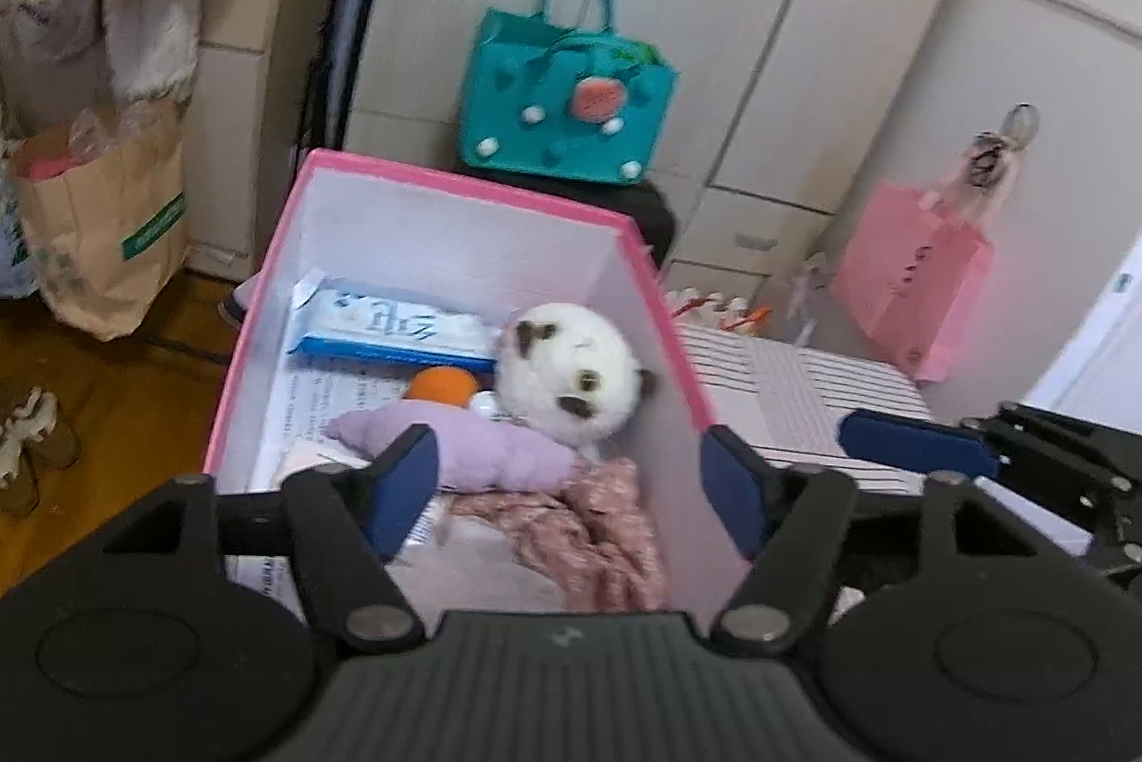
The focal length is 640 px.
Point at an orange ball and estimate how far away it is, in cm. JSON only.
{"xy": [440, 383], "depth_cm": 34.3}
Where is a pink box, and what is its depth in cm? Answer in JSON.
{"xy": [479, 244], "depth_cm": 40.4}
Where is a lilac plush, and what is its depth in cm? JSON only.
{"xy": [483, 454], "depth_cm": 28.3}
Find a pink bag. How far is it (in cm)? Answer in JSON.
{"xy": [918, 256], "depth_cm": 101.6}
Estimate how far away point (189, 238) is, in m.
1.106
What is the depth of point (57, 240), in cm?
74.5
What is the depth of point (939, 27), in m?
1.108
